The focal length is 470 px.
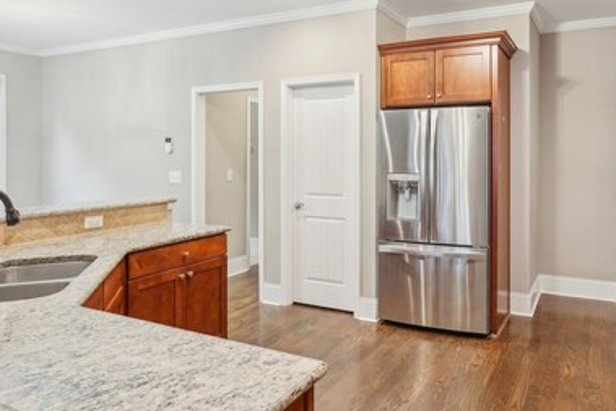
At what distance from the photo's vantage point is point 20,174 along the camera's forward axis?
21.2 feet

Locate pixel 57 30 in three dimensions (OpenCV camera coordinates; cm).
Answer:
(-266, -192, 539)

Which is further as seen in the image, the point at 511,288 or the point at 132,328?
the point at 511,288

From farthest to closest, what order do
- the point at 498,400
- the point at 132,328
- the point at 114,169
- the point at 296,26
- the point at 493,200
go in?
the point at 114,169 → the point at 296,26 → the point at 493,200 → the point at 498,400 → the point at 132,328

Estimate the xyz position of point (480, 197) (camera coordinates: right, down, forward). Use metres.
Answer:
(1.31, -0.06, 3.43)

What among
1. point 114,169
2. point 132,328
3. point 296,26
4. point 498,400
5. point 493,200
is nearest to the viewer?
point 132,328

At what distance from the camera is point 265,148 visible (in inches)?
179

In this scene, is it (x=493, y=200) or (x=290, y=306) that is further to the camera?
(x=290, y=306)

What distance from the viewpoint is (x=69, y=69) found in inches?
246

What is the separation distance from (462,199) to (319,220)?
139 cm

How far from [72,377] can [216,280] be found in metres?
2.17

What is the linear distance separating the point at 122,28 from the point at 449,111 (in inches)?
146

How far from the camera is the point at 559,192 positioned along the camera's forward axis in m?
4.36

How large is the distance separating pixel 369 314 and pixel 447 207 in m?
1.16

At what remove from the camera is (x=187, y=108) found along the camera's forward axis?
17.1 ft

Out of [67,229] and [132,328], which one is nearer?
[132,328]

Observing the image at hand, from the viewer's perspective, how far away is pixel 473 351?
3.36 metres

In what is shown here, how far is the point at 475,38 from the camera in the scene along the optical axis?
341 centimetres

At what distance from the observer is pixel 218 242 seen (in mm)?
3338

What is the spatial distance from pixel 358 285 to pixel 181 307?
63.3 inches

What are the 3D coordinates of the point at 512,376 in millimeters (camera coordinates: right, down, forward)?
(1313, 1081, 2972)

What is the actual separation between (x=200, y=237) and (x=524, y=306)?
2776 millimetres

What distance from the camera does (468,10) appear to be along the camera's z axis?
3.94 metres
